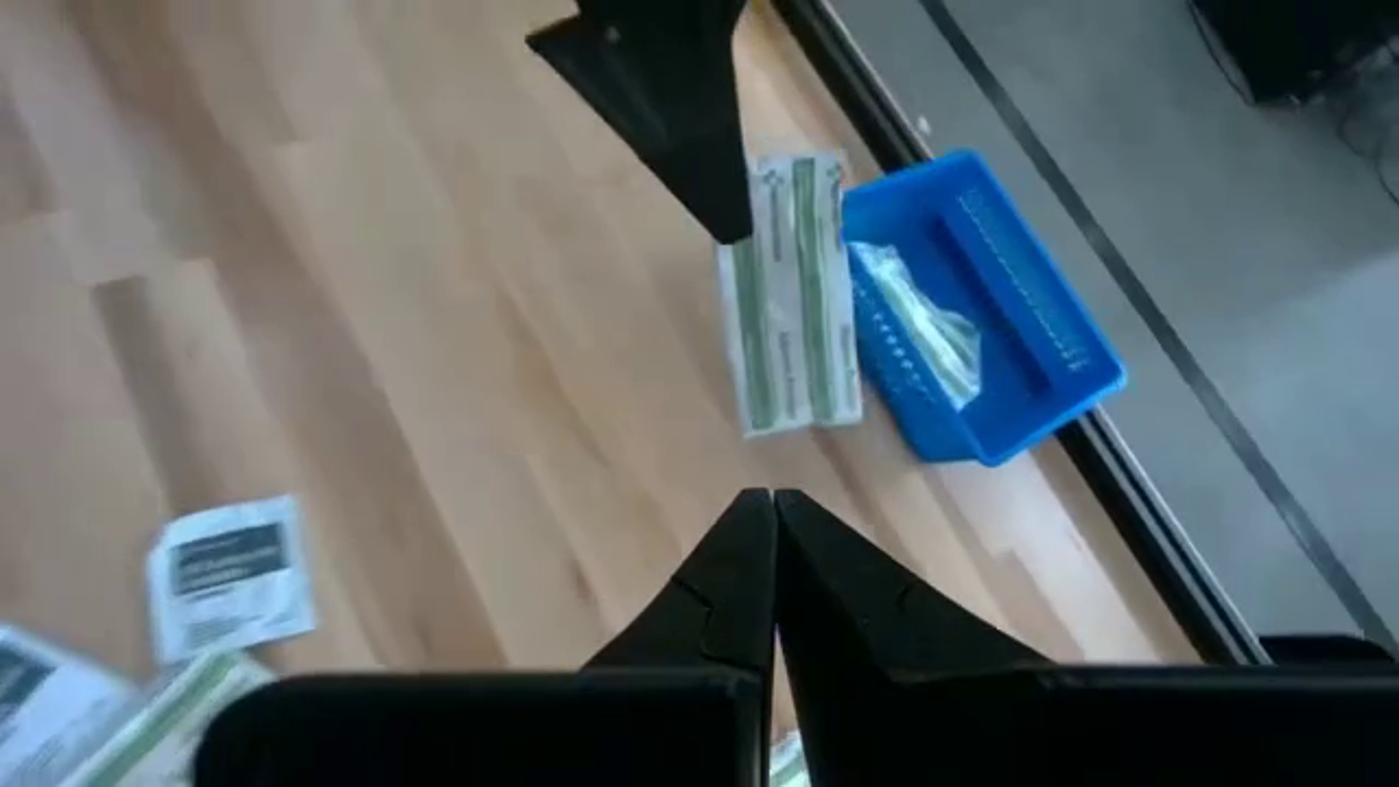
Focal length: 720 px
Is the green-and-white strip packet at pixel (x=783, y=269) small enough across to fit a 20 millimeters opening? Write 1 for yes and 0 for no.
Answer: 0
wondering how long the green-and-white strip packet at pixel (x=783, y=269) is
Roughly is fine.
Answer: About 79 millimeters.
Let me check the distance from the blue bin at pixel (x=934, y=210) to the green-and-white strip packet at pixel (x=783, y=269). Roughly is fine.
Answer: About 251 millimeters.
